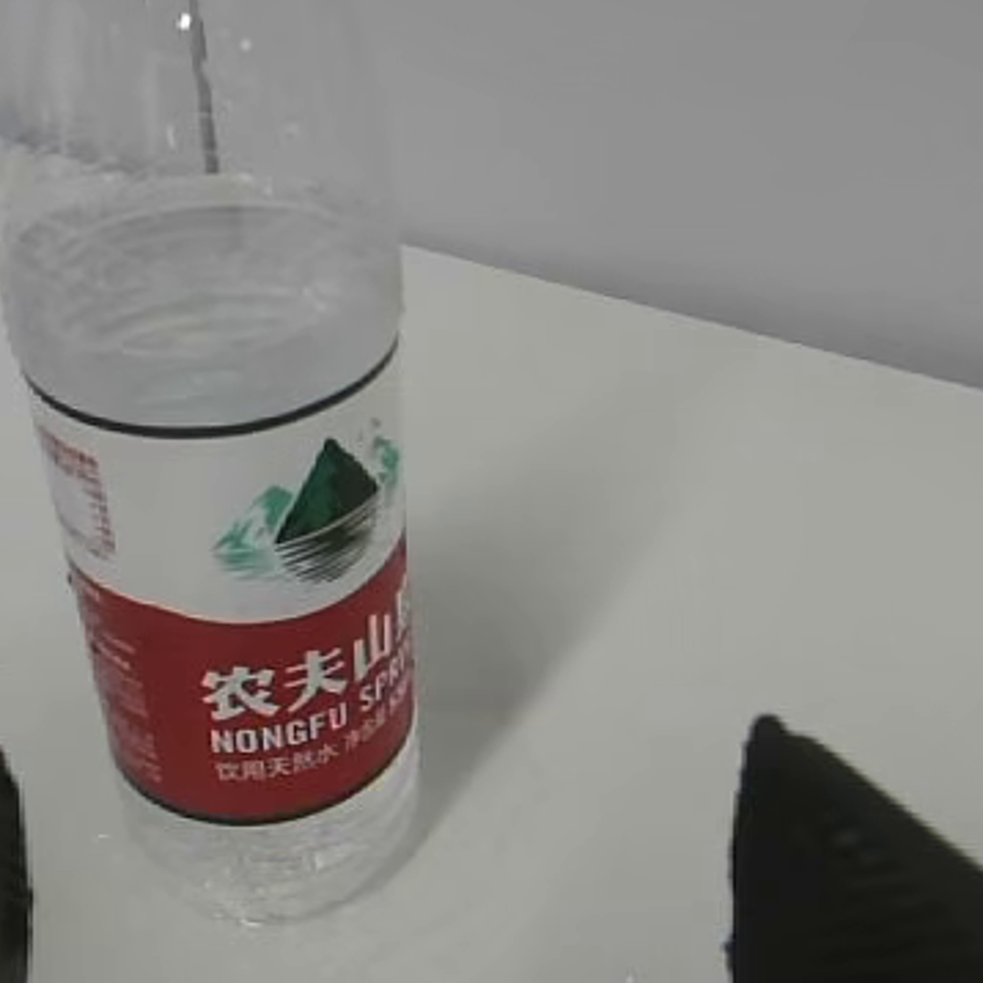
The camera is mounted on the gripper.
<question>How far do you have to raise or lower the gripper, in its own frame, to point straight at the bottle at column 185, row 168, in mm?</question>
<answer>up 43 millimeters</answer>
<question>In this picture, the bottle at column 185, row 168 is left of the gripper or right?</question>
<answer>left</answer>
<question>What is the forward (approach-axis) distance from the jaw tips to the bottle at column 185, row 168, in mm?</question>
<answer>94 millimeters</answer>
